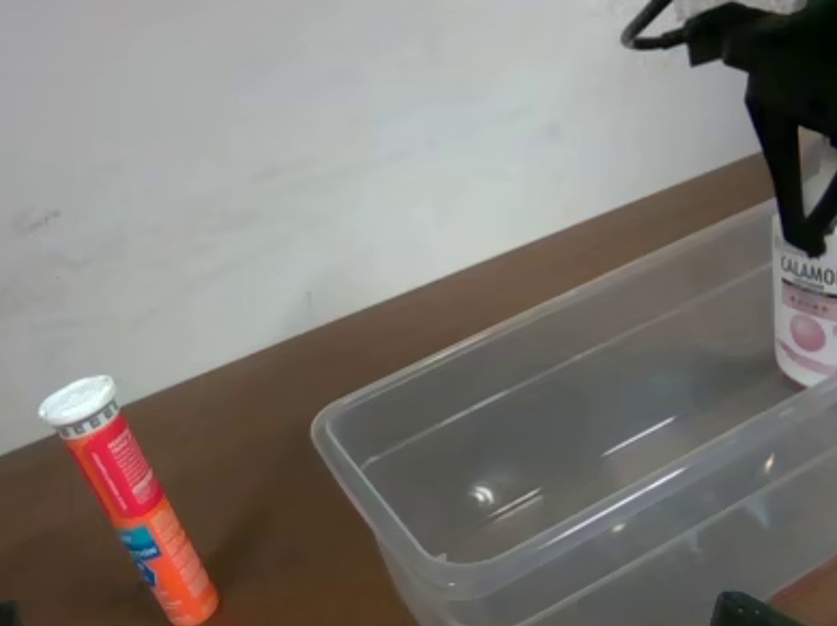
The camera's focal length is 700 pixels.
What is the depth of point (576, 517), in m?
0.211
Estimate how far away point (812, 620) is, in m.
0.267
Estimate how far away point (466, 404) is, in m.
0.319
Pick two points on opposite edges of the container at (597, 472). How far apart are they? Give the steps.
Real size ≈ 15.5 cm
Edge pixels: (649, 256), (821, 562)
Apparent size = sqrt((821 - 649)^2 + (562 - 256)^2) = 351 px
